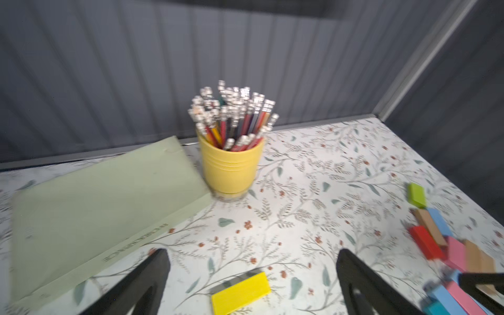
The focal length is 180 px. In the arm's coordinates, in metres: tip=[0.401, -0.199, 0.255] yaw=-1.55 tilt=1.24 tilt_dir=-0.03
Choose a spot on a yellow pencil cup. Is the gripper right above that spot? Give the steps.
Yellow pencil cup: pixel (230, 168)
Going straight down, the gripper lands at: (228, 310)
Error right in the image: about -0.017 m
Error up in the image: about 0.156 m
Image right, in the arm's axes = (cos(yaw), sin(yaw)) = (cos(-1.55), sin(-1.55)) = (0.021, -1.000)
Image up, in the arm's axes = (-sin(yaw), cos(yaw)) = (1.000, 0.021)
Move = error right * image right + error up * image up = -0.017 * (0.021, -1.000) + 0.156 * (1.000, 0.021) = (0.156, 0.020) m
New position = tip + move = (0.401, -0.199) + (0.156, 0.020) = (0.557, -0.179) m
Distance to move = sqrt(0.156^2 + 0.020^2) = 0.157 m
Lined up (within 0.02 m)? 0.157 >= 0.02, so no
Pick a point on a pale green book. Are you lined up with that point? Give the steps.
Pale green book: pixel (86, 217)
Going straight down, the gripper lands at: (228, 310)
Error right in the image: about -0.240 m
Error up in the image: about 0.104 m
Image right, in the arm's axes = (cos(yaw), sin(yaw)) = (cos(-1.55), sin(-1.55)) = (0.021, -1.000)
Image up, in the arm's axes = (-sin(yaw), cos(yaw)) = (1.000, 0.021)
Move = error right * image right + error up * image up = -0.240 * (0.021, -1.000) + 0.104 * (1.000, 0.021) = (0.099, 0.242) m
New position = tip + move = (0.401, -0.199) + (0.099, 0.242) = (0.500, 0.043) m
Distance to move = sqrt(0.099^2 + 0.242^2) = 0.261 m
Lined up (within 0.02 m)? 0.261 >= 0.02, so no
